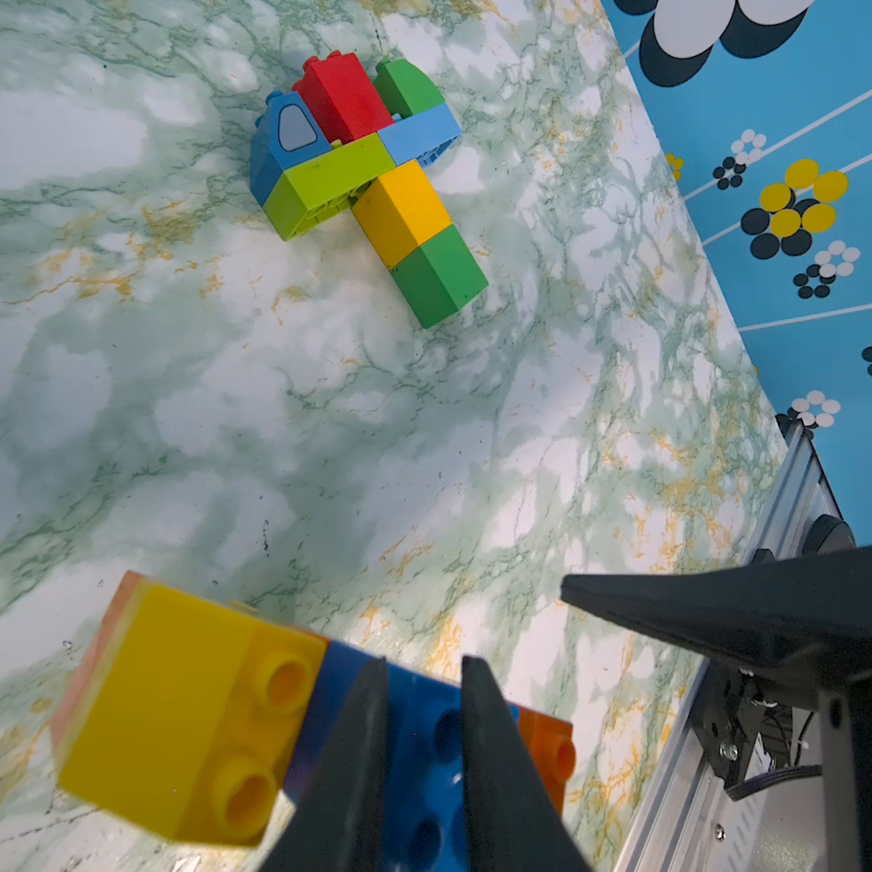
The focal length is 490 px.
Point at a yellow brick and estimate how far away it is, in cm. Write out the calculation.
Location: (402, 213)
Endpoints: (366, 233), (435, 192)
Apparent size = sqrt((435 - 366)^2 + (233 - 192)^2) = 80 px
Real size: about 4.3 cm
Distance from the camera = focal length * real size / apparent size = 490 * 4.3 / 80 = 26.3 cm
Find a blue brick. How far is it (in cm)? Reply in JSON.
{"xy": [422, 134], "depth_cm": 27.3}
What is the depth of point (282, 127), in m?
0.223
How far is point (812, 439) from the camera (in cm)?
60.1
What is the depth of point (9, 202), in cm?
18.5
